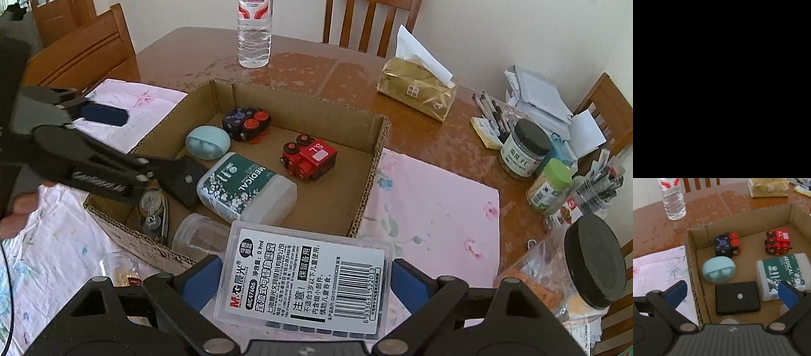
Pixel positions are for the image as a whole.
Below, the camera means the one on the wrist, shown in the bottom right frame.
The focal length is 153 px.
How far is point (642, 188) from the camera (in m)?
0.984
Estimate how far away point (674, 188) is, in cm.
36.2
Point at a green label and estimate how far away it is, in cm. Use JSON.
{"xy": [785, 275], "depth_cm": 20.6}
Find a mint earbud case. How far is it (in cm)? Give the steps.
Pixel: (718, 269)
Edges: (701, 271), (735, 267)
Apparent size = √((735 - 701)² + (271 - 267)²) = 34 px
Physical size ≈ 5.8 cm
Depth = focal length · physical size / apparent size = 153 · 5.8 / 34 = 26.1 cm
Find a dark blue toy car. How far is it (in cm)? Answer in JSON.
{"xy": [727, 246], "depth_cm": 28.1}
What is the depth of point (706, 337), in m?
0.052
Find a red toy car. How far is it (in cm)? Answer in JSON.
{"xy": [778, 242], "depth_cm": 28.4}
